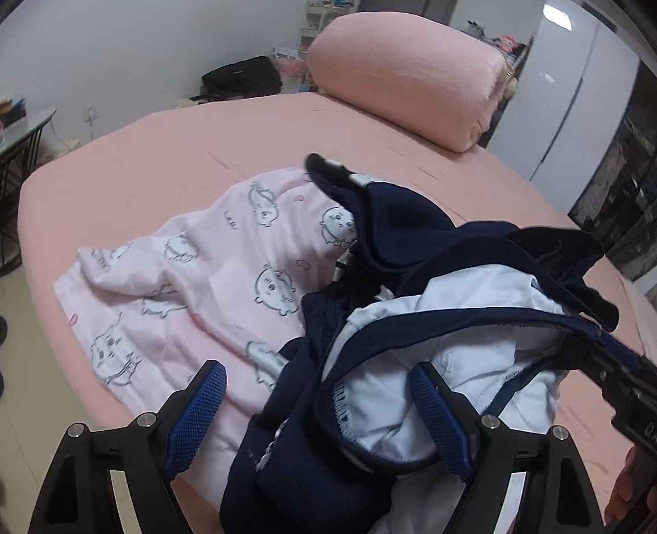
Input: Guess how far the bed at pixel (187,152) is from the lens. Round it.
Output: From where the picture was taken, the bed at pixel (187,152) is about 35 cm away.
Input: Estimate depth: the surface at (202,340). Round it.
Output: The camera is separated from the surface at (202,340) by 13 cm.
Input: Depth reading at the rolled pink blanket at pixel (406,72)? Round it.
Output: Seen from the camera, the rolled pink blanket at pixel (406,72) lies at a depth of 56 cm.
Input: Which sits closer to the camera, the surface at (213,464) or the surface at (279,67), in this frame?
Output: Between the surface at (213,464) and the surface at (279,67), the one more in the foreground is the surface at (213,464).
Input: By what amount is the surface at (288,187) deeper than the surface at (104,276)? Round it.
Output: The surface at (288,187) is farther from the camera than the surface at (104,276) by 11 cm.
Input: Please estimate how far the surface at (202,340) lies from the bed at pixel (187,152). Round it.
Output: The direct distance between the surface at (202,340) and the bed at pixel (187,152) works out to 33 cm.
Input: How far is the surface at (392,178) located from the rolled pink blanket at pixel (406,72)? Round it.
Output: The direct distance between the surface at (392,178) and the rolled pink blanket at pixel (406,72) works out to 38 cm.
